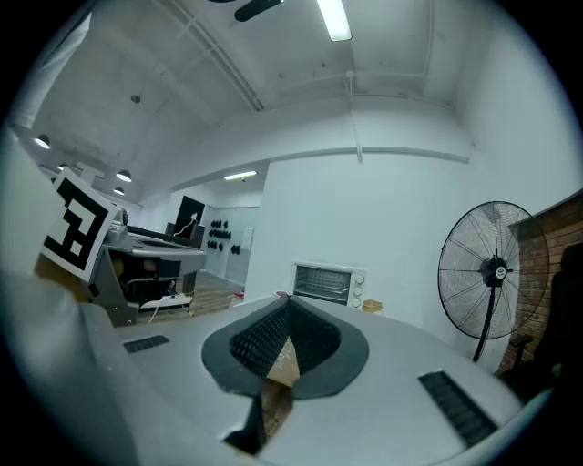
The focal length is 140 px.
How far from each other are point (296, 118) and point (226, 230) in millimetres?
3592

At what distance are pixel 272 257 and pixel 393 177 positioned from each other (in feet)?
4.307

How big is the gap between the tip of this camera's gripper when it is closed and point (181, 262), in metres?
0.115

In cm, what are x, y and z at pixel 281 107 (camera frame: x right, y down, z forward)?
(-15.0, -187.6, 171.2)

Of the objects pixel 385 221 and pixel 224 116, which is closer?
pixel 385 221

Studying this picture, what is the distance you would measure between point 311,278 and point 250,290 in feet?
2.214

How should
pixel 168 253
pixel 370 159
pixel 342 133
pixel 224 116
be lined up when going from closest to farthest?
pixel 168 253 < pixel 370 159 < pixel 342 133 < pixel 224 116

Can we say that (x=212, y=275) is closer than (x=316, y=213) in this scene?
No

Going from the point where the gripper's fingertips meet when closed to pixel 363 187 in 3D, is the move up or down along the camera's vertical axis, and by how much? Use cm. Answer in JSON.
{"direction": "up", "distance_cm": 41.3}

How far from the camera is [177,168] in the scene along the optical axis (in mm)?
2687

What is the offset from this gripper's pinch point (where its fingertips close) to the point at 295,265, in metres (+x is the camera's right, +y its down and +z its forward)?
(0.030, 0.159, 0.685)

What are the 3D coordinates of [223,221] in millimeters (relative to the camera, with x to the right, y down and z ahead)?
(-2193, -246, 4169)

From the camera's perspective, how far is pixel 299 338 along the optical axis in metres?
0.091

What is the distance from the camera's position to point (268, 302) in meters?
0.098

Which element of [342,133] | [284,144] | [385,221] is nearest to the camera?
[385,221]

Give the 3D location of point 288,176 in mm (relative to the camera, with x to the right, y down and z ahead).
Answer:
(-35, -566, 1407)

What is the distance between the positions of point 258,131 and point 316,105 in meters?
0.908

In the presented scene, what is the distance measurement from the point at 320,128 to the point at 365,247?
1.370 metres

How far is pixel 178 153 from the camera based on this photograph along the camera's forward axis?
117.85 inches

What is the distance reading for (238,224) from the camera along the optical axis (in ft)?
12.793

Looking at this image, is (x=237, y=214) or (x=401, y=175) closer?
(x=401, y=175)

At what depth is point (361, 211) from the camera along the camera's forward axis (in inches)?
41.69

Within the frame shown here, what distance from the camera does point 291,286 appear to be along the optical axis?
0.775 meters

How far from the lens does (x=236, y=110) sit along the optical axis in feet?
6.770

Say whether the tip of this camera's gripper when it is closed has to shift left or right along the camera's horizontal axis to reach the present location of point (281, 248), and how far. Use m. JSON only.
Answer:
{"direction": "left", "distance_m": 0.082}

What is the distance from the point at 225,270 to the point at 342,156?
13.162 ft

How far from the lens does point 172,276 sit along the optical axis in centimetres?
11.5
